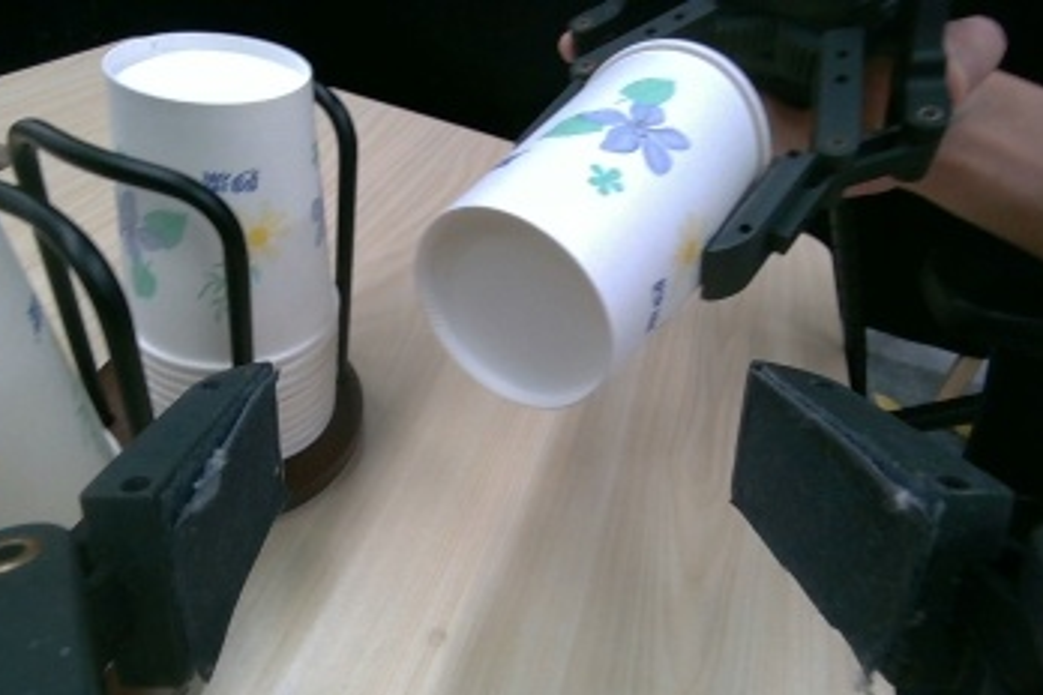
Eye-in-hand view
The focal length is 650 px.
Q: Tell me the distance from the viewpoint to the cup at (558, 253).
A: It's roughly 13.4 cm from the lens.
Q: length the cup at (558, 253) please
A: It measures roughly 10.1 cm.
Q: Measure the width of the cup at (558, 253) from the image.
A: Best guess: 5.5 cm.
